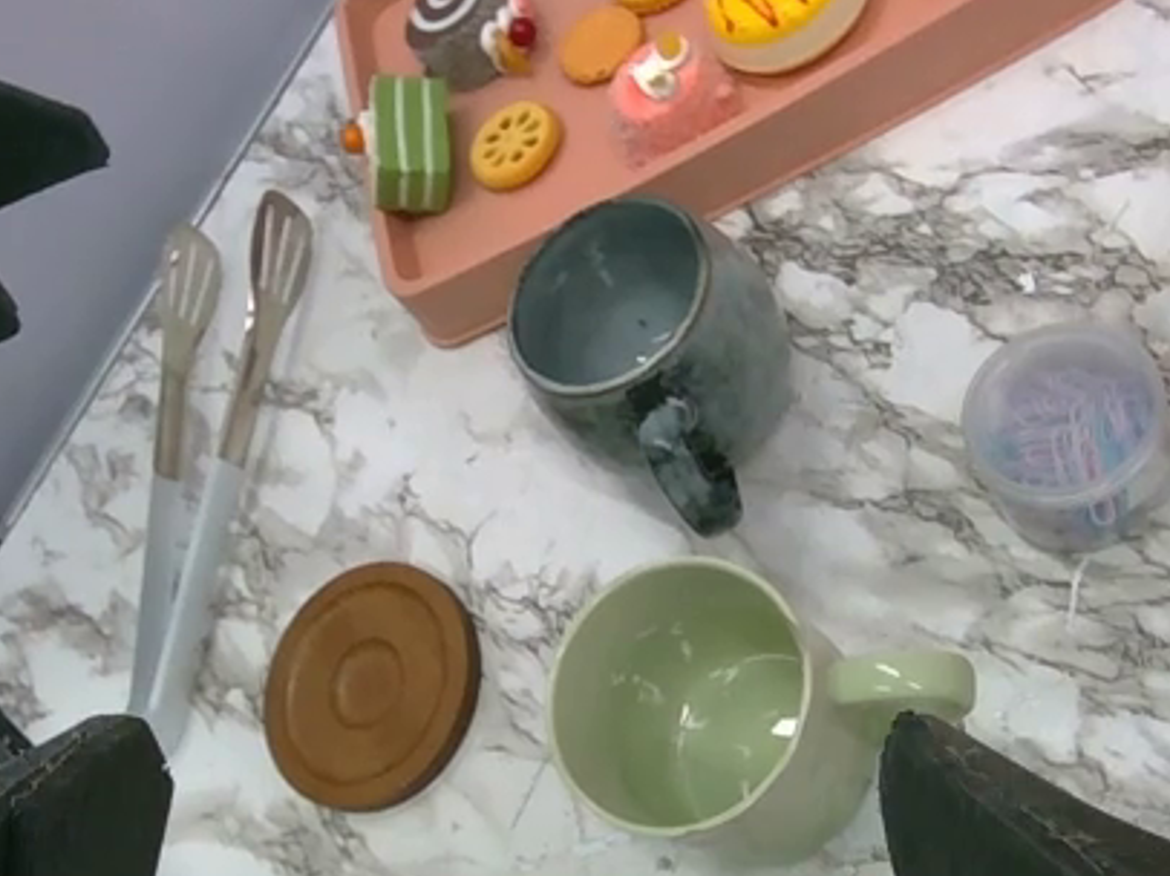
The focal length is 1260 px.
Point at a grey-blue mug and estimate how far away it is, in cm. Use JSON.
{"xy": [649, 335], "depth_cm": 46.0}
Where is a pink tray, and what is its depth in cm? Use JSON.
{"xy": [955, 24], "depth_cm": 47.4}
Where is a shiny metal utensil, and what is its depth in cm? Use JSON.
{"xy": [286, 234], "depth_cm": 68.0}
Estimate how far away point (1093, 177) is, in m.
0.46
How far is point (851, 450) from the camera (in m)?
0.47
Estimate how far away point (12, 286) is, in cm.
72.2
